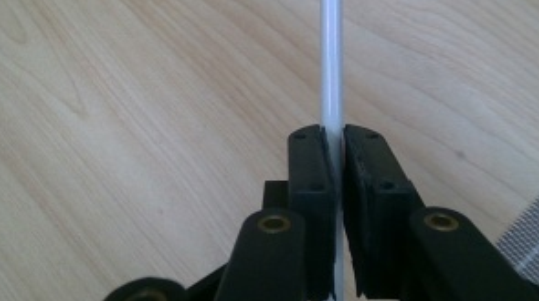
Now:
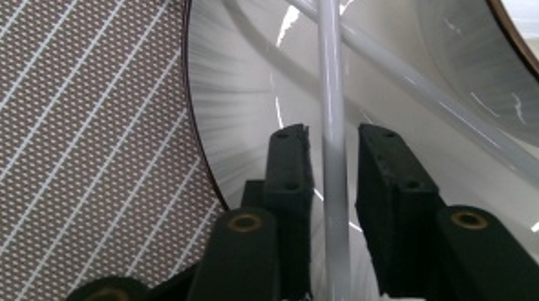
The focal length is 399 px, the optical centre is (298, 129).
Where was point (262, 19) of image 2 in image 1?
out of view
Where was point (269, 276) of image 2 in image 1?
on the gripper
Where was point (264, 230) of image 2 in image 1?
on the gripper
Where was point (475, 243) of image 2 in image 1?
on the gripper
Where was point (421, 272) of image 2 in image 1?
on the gripper
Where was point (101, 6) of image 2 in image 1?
out of view
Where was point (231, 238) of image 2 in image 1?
on the gripper
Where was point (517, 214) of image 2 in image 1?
out of view
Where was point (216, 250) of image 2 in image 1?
on the gripper
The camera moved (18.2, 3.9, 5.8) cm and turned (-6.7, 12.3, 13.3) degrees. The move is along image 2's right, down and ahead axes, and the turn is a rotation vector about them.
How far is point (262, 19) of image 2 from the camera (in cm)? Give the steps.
In image 1: out of view, so can't triangulate
Estimated depth ~ 13.3 cm
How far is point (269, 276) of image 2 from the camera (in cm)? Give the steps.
In image 1: it moves with the camera, so can't triangulate
Estimated depth ~ 5.5 cm
